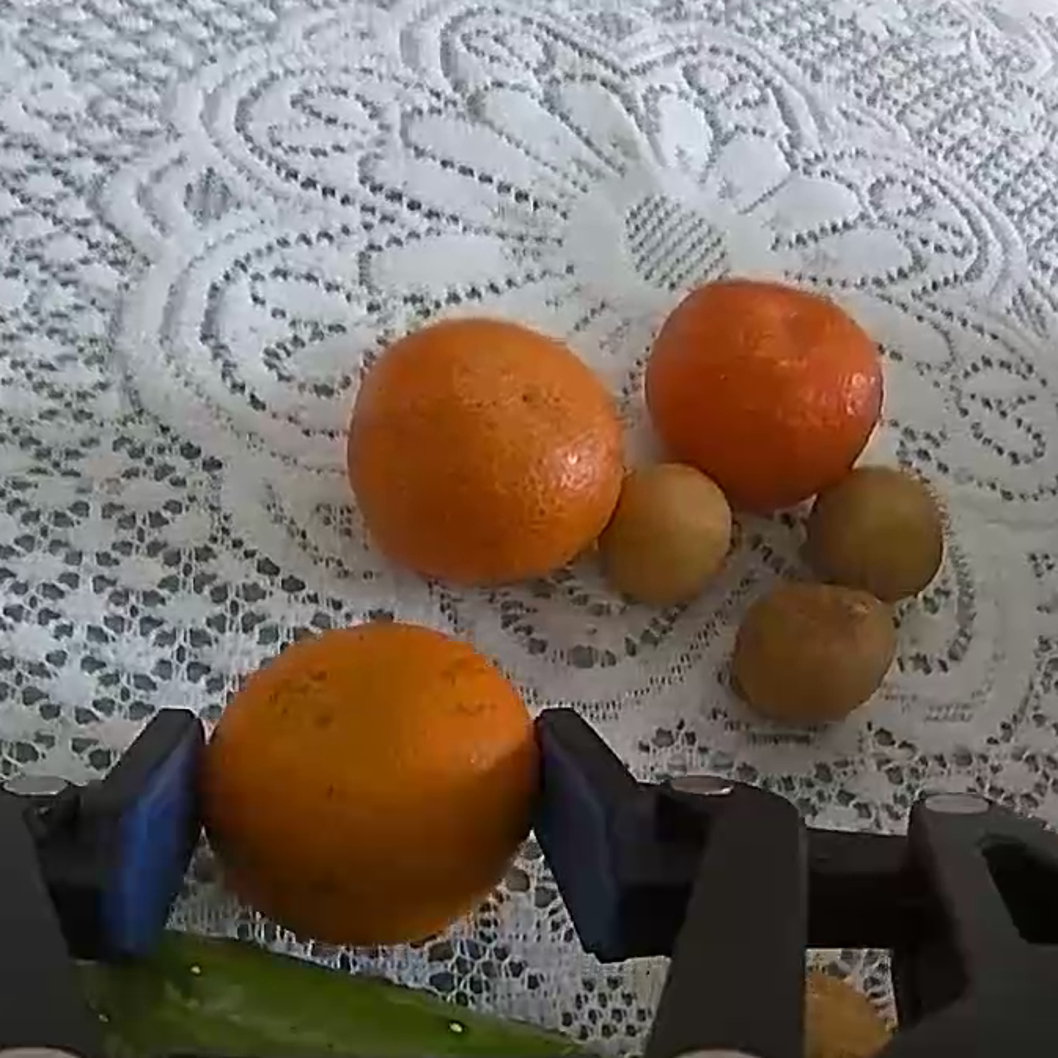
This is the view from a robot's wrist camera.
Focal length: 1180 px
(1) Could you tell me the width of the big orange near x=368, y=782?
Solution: About 0.039 m, judging by the image.
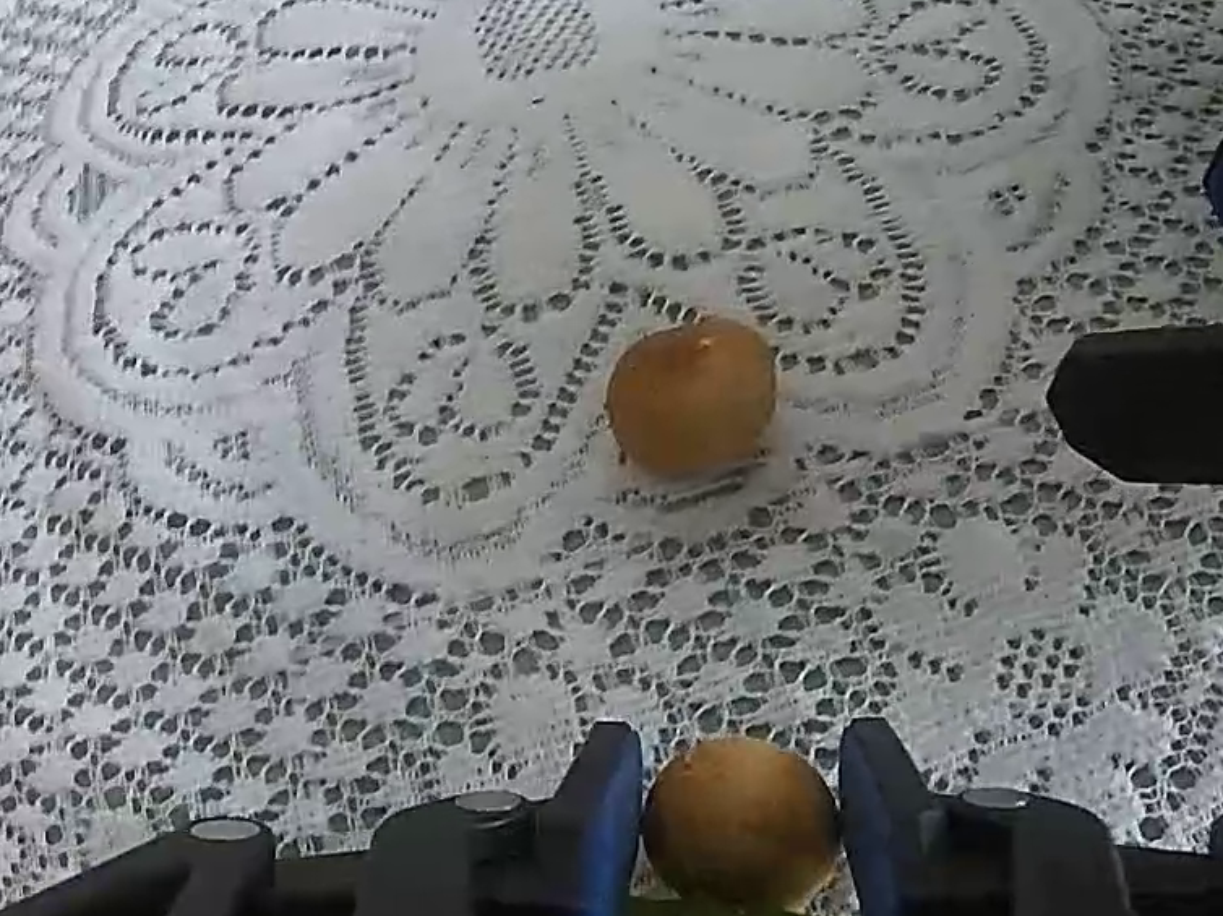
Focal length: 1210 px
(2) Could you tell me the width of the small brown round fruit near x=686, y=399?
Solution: About 0.027 m, judging by the image.
